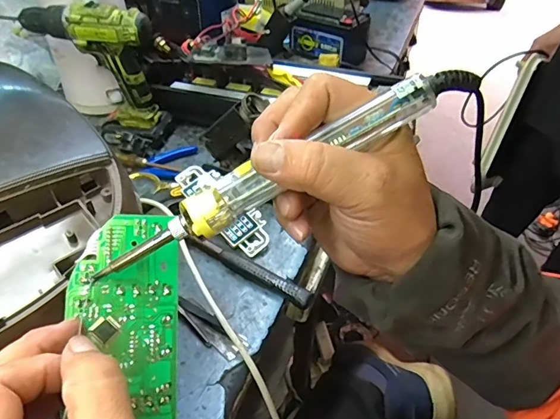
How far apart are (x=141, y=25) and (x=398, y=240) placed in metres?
0.541

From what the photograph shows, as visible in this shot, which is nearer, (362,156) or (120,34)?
(362,156)

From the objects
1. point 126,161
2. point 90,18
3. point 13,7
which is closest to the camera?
point 90,18

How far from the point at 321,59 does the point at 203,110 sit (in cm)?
31.4

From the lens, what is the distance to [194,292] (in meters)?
0.521

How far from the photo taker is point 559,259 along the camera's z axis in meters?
1.397

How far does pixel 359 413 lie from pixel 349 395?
27mm

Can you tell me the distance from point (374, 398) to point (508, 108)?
0.787 m

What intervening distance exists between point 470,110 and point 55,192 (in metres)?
1.230

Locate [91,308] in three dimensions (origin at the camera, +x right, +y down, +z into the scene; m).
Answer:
(-0.110, 0.058, 0.259)

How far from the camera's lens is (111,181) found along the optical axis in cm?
32.2

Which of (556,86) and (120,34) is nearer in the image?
(120,34)

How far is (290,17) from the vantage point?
89.7 centimetres

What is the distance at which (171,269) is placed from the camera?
27.9 cm

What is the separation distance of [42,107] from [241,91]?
46.5 cm

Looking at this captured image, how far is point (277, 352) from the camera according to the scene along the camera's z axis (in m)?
0.971

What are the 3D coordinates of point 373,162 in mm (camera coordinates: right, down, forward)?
(47, -24, 225)

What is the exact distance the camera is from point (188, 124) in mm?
800

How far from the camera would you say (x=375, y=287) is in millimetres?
272

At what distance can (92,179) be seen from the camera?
0.321 meters

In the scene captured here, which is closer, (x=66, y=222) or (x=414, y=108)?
(x=414, y=108)

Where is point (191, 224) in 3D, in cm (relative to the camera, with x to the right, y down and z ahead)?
(-4.7, 0.8, 23.9)

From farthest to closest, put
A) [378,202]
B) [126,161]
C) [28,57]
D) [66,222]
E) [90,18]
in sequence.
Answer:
[28,57] → [126,161] → [90,18] → [66,222] → [378,202]
